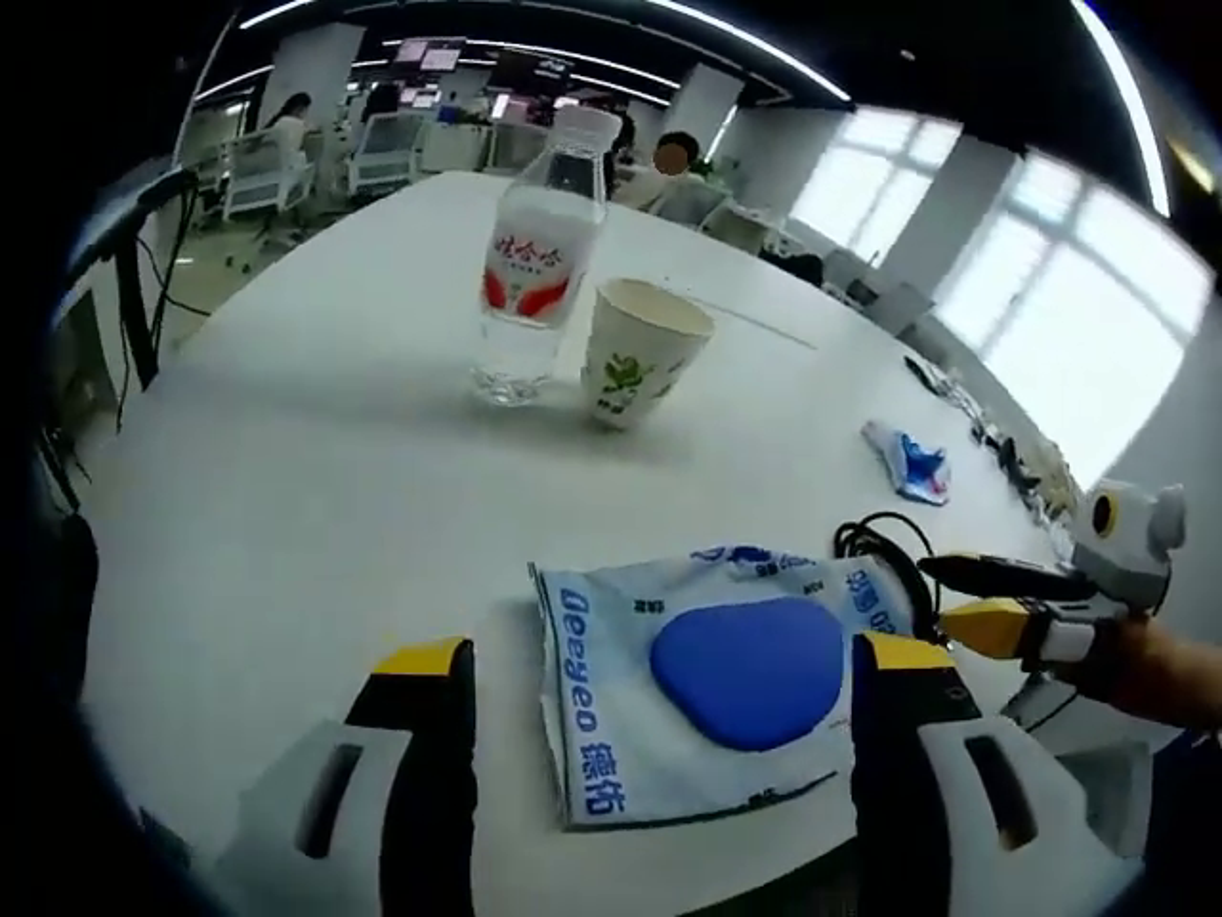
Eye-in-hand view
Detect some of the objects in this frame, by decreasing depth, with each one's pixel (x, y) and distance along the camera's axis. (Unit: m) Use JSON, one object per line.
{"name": "white office chair", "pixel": [730, 224], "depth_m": 2.900}
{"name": "white office chair", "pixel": [686, 201], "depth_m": 1.801}
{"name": "white office chair", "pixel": [512, 146], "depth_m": 1.437}
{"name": "crumpled blue white wrapper", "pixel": [919, 474], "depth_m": 0.424}
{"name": "white paper cup", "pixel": [644, 335], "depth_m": 0.207}
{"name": "blue oval object", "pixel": [760, 675], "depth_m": 0.164}
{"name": "clear water bottle", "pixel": [550, 216], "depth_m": 0.157}
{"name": "crumpled blue white wrapper", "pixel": [623, 755], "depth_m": 0.123}

